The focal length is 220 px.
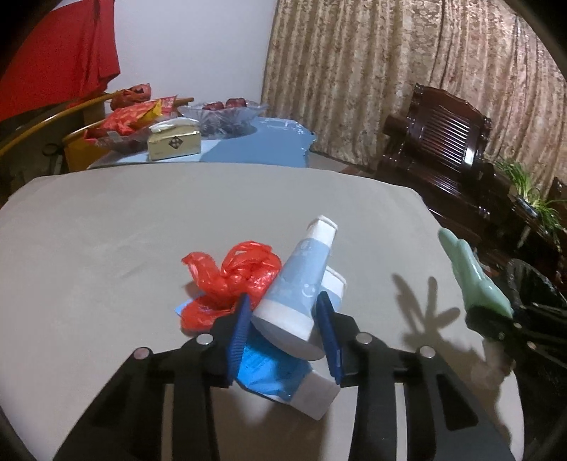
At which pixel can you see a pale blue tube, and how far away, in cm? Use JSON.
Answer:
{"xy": [299, 287], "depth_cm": 11.3}

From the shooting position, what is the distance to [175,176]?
0.340 metres

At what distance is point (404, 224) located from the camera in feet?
0.996

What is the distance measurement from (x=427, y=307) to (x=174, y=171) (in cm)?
44.5

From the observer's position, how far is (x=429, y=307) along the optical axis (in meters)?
0.188

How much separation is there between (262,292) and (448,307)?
0.209 m

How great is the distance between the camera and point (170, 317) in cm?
15.5

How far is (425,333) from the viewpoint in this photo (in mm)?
164

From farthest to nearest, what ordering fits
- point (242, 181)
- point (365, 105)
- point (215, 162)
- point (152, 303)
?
1. point (365, 105)
2. point (215, 162)
3. point (242, 181)
4. point (152, 303)

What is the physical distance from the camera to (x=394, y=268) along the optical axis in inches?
8.94

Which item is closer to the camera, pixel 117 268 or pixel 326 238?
pixel 326 238

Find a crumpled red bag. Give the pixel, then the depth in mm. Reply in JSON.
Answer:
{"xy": [234, 280], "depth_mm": 150}

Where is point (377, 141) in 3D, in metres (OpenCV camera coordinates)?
(0.863, -0.928, 1.733)

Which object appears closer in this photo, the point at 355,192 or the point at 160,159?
the point at 355,192

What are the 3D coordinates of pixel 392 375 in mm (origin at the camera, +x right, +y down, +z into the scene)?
(34, 43, 53)

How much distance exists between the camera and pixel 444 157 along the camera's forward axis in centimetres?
122.2

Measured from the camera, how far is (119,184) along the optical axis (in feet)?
1.018

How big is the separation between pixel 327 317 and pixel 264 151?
45.6 centimetres

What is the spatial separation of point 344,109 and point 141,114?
1.861 meters

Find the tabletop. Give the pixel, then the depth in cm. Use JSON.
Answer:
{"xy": [106, 248], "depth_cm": 19.7}
